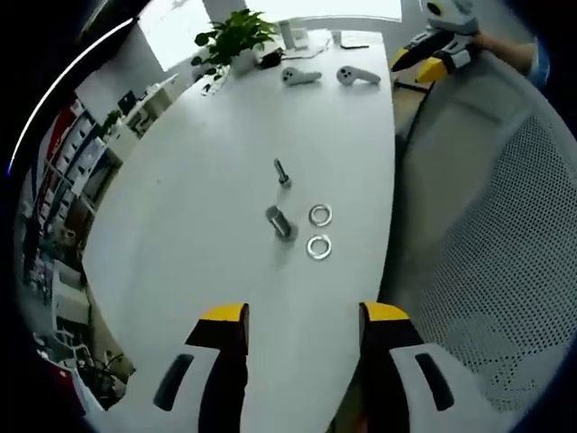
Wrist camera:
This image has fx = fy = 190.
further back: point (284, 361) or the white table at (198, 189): The white table at (198, 189).
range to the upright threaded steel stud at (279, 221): 238mm.
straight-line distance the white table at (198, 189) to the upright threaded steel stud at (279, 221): 253mm.
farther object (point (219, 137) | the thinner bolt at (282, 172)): Point (219, 137).
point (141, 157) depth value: 590mm.
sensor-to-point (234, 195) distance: 345mm.
